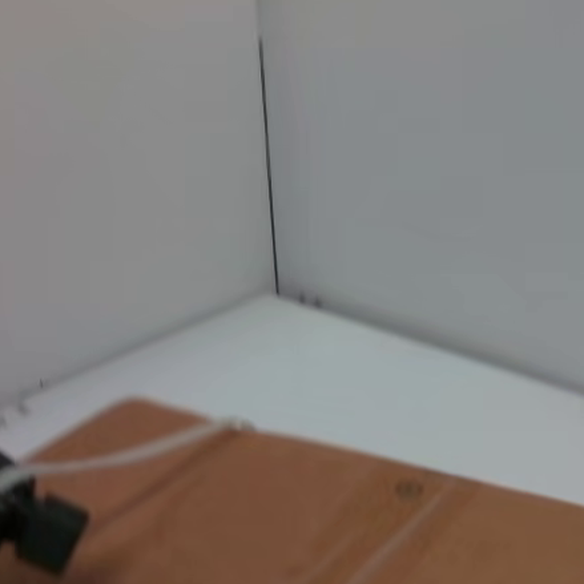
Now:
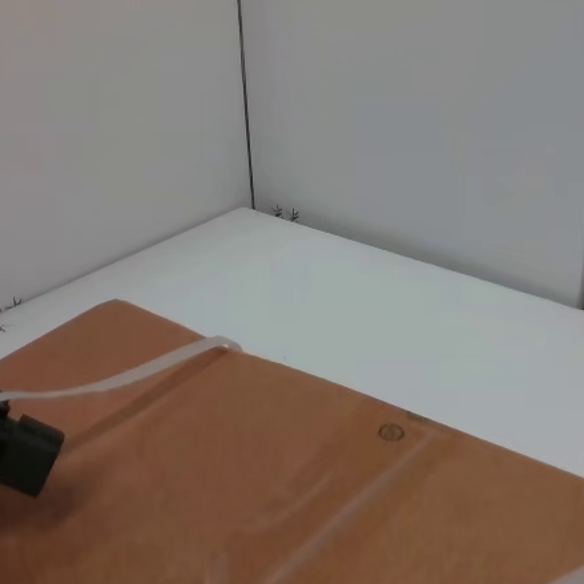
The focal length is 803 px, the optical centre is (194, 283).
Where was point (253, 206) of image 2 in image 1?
[277, 291]
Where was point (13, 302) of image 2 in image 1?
[40, 384]
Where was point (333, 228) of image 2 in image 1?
[355, 315]
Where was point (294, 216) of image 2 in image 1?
[318, 302]
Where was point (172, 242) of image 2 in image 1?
[196, 328]
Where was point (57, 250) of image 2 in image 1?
[85, 336]
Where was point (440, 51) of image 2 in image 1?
[456, 149]
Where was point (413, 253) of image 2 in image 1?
[434, 342]
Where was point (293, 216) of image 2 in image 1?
[317, 302]
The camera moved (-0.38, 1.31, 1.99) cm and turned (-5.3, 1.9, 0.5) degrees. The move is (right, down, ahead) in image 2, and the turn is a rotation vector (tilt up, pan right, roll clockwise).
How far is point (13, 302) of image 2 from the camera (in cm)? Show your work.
Match in image 1: (40, 384)
Lens distortion: small
With the camera's turn undone = (40, 384) rotated by (5.3, -1.9, -0.5) degrees = (14, 311)
Disparity in y = 311 - 302 = 9 px, too small to triangulate
Depth by eye ≈ 85.8 cm
